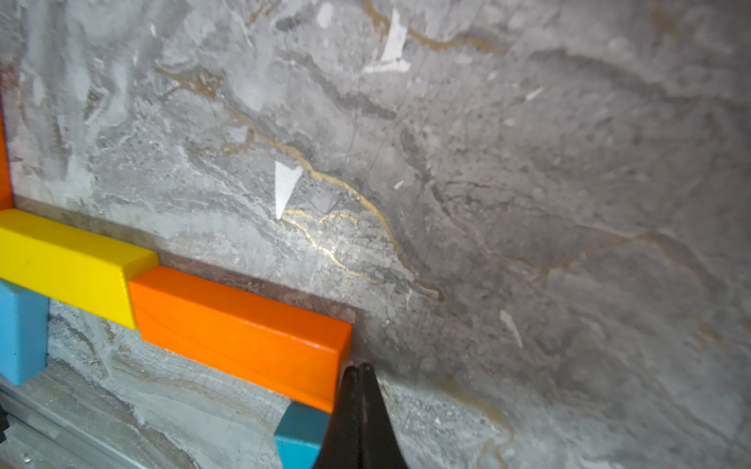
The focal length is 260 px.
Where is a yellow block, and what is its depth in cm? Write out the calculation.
Location: (66, 262)
Opposite edges: (57, 299), (81, 230)
Size in the image = √((81 - 57)² + (299 - 230)²) = 73 px
True size ≈ 3.3 cm
Depth = focal length × true size / size in the image = 260 × 3.3 / 73 = 11.8 cm
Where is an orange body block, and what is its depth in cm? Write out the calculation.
Location: (275, 344)
Opposite edges: (223, 370), (247, 292)
Size in the image = √((247 - 223)² + (370 - 292)²) = 82 px
True size ≈ 3.0 cm
Depth = focal length × true size / size in the image = 260 × 3.0 / 82 = 9.5 cm
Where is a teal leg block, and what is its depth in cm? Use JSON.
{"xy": [301, 430], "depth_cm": 10.8}
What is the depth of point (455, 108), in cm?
6.8
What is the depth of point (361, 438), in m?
0.064
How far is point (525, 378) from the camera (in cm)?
8.6
